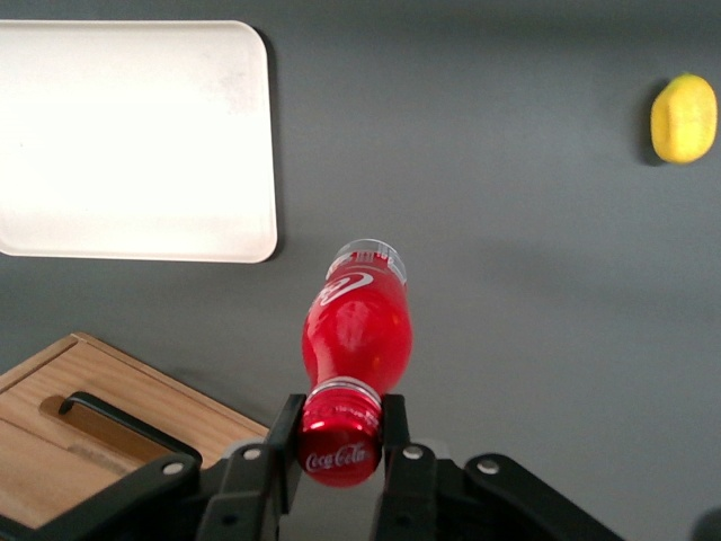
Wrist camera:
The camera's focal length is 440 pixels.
| distance from camera to the spot at [237, 259] | 53.8 cm |
| the spot at [11, 253] distance to camera | 55.6 cm |
| the spot at [395, 18] camera distance | 44.7 cm |
| measured depth of the spot at [206, 195] | 51.7 cm |
| further back: the spot at [564, 105] or the spot at [236, 254] | The spot at [236, 254] |
| the tray @ [135, 141] depth (from camera) | 50.1 cm |
| depth at the spot at [479, 29] | 44.7 cm |
